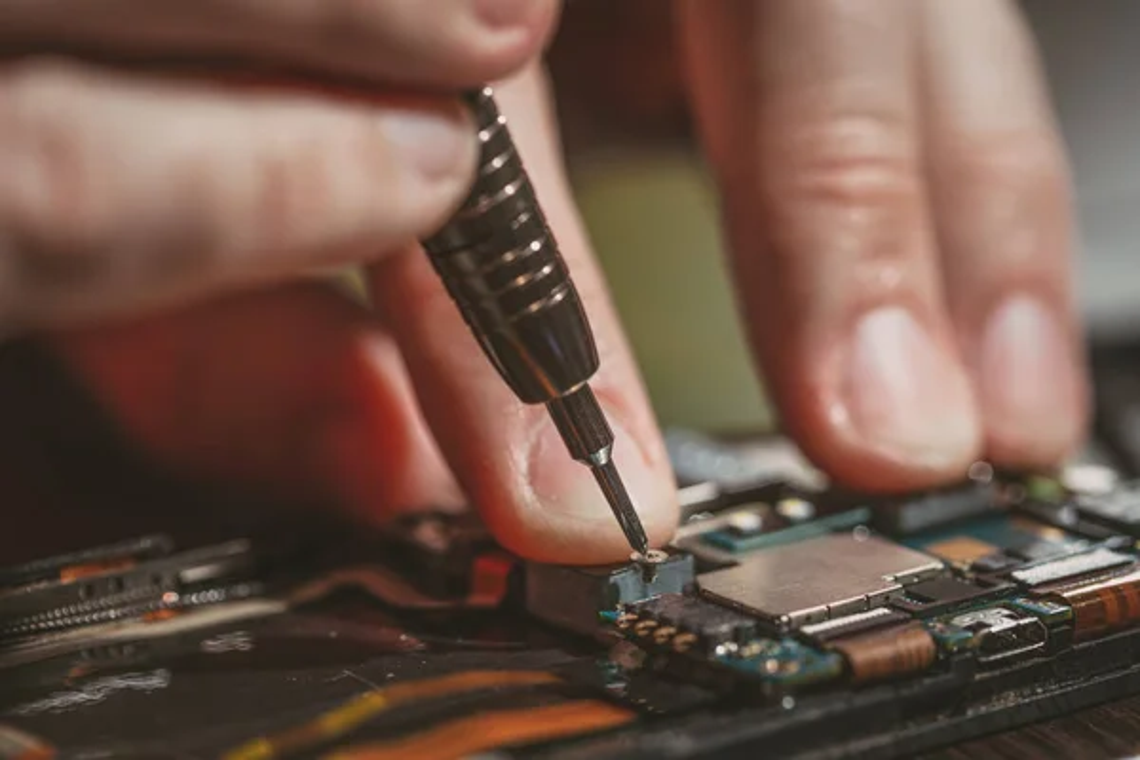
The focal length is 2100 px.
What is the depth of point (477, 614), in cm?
18.8
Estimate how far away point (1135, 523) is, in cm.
19.2
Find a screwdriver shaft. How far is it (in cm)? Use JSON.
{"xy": [622, 506], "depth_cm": 18.4}
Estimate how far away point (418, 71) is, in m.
0.164
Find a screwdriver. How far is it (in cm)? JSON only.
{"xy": [527, 304], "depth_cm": 17.2}
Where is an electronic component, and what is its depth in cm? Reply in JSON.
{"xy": [817, 578], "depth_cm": 17.9}
